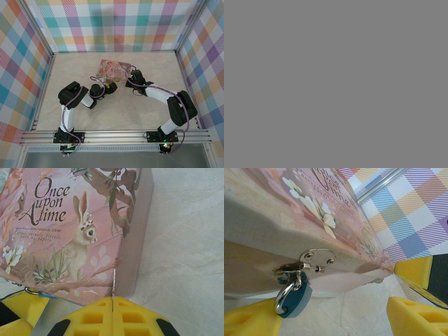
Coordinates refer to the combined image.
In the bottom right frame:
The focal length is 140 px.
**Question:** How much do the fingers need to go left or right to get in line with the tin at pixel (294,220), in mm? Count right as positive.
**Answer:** -15

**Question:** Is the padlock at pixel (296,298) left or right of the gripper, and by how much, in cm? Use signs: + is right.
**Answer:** -2

